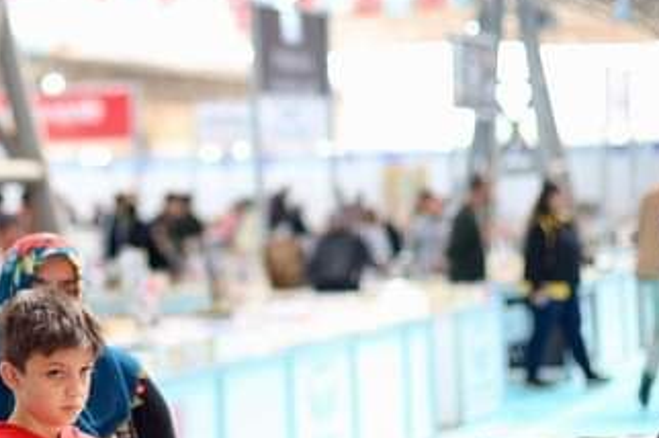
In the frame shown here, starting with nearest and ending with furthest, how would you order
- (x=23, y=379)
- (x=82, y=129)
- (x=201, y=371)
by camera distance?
(x=23, y=379) < (x=201, y=371) < (x=82, y=129)

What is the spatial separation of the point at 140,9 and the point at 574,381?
2495 cm

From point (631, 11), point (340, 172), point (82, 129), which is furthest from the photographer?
point (82, 129)

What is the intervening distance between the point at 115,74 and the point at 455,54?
27.0 metres

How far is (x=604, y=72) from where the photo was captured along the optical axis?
15.0 m

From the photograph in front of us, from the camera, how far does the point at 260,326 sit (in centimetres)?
973

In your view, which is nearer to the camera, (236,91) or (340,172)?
(340,172)

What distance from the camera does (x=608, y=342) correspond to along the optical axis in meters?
16.0

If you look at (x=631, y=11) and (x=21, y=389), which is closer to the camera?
(x=21, y=389)

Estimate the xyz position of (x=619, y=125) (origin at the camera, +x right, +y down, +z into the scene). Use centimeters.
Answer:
(211, -68, 1467)

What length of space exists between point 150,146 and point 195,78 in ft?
12.7

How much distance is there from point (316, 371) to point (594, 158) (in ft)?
34.0

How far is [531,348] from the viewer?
1382 cm

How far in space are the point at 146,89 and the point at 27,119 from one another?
32.7 m

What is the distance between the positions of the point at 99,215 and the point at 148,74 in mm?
19075

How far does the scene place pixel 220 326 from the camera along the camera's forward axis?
9737mm

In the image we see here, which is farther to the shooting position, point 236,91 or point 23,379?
point 236,91

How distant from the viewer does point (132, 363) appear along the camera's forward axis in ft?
14.6

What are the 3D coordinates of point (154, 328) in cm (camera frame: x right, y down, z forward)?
(-83, 52, 937)

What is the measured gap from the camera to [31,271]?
4.26 meters

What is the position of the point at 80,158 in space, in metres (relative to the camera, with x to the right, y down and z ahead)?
(-3.63, -0.88, 28.77)

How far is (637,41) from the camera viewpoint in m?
10.9

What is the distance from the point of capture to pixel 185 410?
8.06 metres
